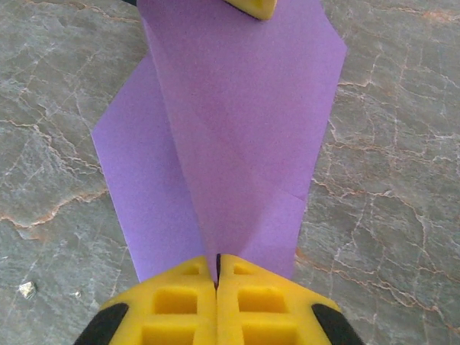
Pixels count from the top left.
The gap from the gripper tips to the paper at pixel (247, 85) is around 0.088 meters.
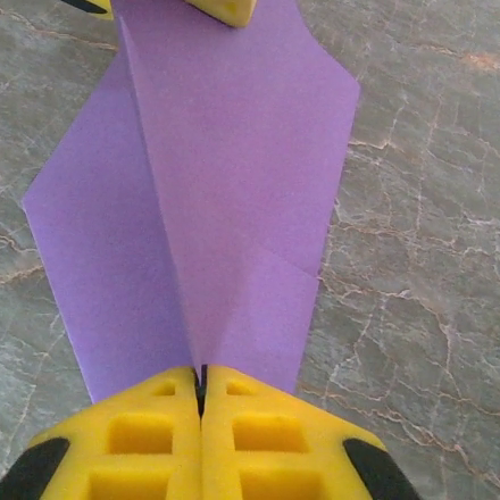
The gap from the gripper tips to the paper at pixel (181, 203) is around 0.057 meters.
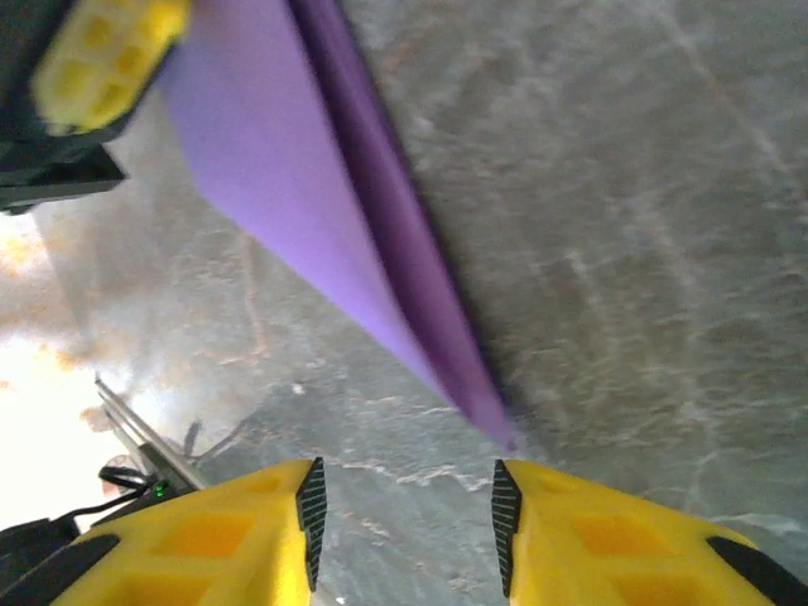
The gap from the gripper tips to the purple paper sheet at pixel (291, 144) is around 0.082 meters.
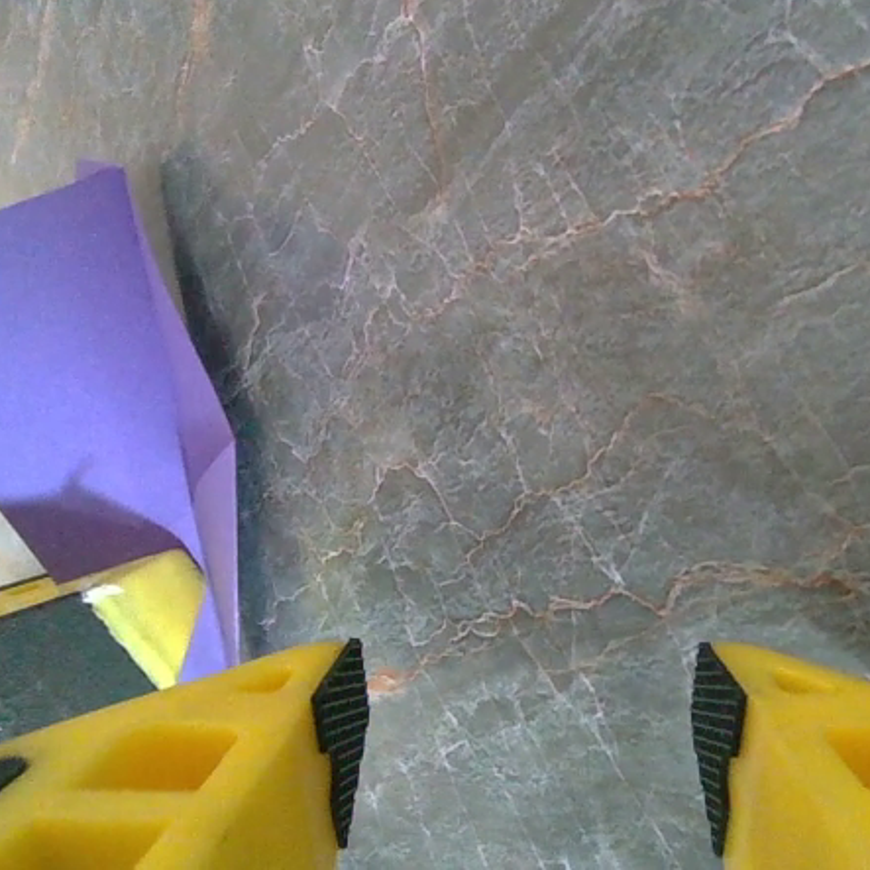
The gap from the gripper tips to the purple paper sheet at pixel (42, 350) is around 0.165 meters.
